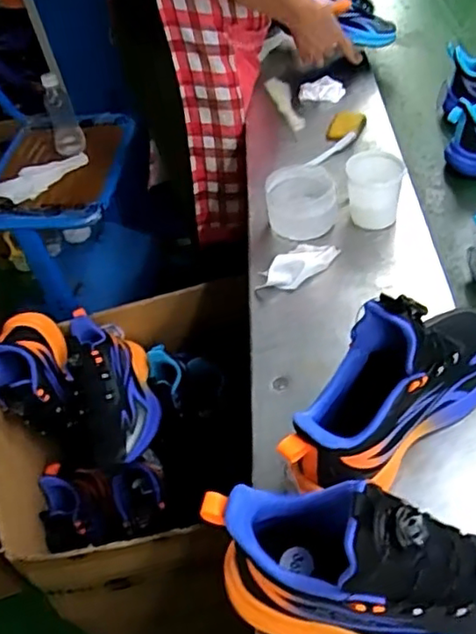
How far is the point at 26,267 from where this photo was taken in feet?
4.64

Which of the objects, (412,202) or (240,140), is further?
(240,140)

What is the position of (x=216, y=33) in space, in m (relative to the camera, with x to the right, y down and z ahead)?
(-0.034, -0.438, 0.920)

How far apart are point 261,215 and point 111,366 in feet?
1.05

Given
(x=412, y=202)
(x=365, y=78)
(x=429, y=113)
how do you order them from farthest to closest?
(x=365, y=78)
(x=429, y=113)
(x=412, y=202)

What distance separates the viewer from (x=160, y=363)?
0.99 m

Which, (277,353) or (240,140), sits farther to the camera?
(240,140)

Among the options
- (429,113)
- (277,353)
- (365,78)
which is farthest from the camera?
(365,78)

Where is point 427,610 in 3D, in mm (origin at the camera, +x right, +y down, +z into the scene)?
(126, 194, 409)

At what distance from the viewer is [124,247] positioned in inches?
64.46

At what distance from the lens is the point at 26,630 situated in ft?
4.04

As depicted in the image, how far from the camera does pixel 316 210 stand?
77.3cm

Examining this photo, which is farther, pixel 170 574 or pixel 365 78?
pixel 365 78

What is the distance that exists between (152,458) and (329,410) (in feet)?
1.76

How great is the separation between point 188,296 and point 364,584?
677 mm

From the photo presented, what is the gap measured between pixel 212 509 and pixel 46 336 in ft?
1.95

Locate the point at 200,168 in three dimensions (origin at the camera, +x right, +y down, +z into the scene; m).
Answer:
(-0.067, -0.267, 1.089)

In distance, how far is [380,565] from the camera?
0.38m

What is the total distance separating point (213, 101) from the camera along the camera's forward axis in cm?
99.3

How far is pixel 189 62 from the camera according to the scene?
95.7cm

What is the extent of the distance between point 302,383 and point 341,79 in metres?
0.66

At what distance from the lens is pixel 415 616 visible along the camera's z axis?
16.18 inches

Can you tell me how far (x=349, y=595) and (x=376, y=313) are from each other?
0.682ft
